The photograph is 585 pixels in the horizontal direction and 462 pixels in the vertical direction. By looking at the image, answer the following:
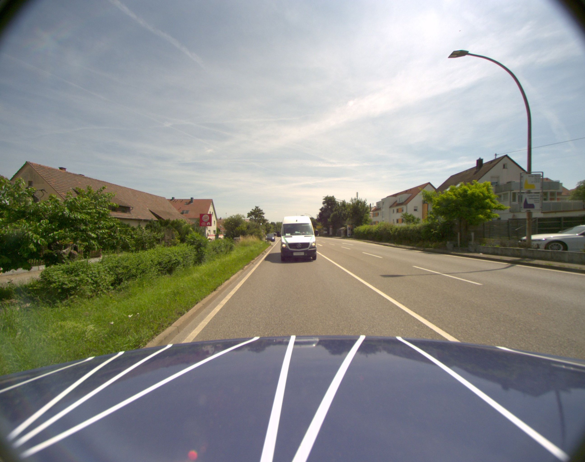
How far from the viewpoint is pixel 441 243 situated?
607 inches

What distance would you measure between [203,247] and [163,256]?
3.39 metres

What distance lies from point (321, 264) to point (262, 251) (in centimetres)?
715

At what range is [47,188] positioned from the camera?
23.5 metres

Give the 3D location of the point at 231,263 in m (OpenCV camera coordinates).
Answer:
(-2.91, 1.42, 9.63)

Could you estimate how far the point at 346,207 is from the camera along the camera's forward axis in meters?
60.8

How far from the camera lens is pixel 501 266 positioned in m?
8.65

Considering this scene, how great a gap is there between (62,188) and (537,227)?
45669 millimetres

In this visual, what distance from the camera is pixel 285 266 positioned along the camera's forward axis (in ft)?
33.3

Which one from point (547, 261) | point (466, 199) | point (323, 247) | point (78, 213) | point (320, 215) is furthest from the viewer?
point (320, 215)

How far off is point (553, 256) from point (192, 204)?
6570 cm

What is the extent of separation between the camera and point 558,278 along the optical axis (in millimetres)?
6375

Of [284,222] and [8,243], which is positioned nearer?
[8,243]

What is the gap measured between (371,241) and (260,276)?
24.5 metres

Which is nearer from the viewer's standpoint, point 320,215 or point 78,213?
point 78,213

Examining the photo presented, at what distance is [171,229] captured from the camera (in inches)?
1088

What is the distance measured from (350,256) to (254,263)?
6.29 metres

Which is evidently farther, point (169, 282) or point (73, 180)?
point (73, 180)

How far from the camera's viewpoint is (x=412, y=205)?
5077 centimetres

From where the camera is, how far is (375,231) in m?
27.7

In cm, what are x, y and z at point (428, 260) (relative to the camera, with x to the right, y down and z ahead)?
(715, 143, 1090)

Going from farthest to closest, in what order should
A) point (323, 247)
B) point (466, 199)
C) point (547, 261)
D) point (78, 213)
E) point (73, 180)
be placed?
point (73, 180) → point (323, 247) → point (466, 199) → point (547, 261) → point (78, 213)

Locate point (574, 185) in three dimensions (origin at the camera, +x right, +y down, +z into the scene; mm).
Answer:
(46790, -7945, 34225)
